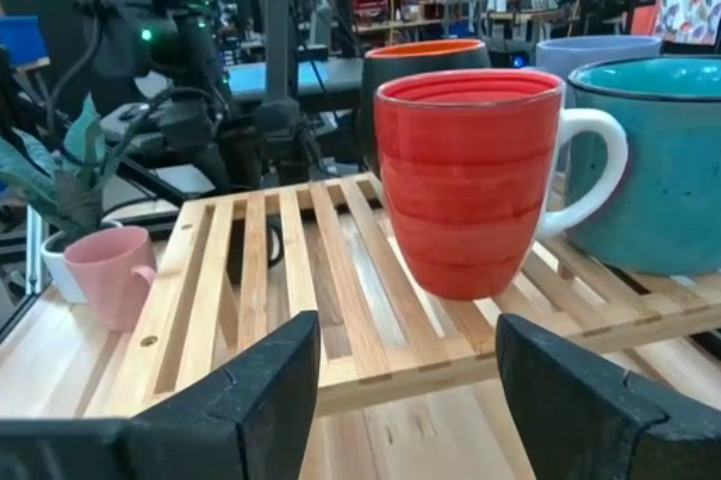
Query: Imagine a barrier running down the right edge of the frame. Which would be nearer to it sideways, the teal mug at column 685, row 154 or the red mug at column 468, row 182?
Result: the teal mug
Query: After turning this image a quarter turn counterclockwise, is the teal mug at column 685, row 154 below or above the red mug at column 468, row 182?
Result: above
